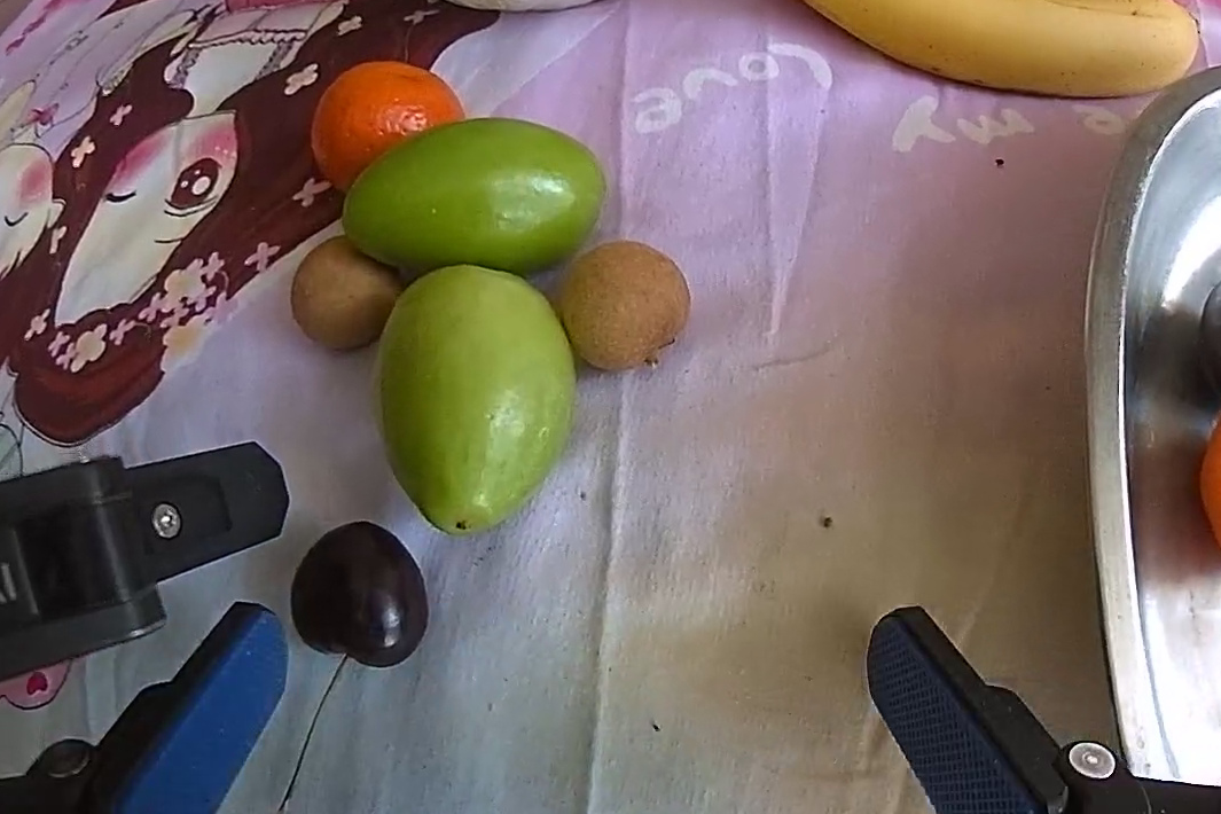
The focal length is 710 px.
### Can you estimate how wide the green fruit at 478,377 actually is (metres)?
I'd put it at 0.035 m.

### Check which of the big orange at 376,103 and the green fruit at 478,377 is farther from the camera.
The more distant is the big orange.

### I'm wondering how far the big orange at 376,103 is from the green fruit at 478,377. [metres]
It's about 0.083 m.

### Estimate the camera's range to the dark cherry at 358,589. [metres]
That's 0.122 m.

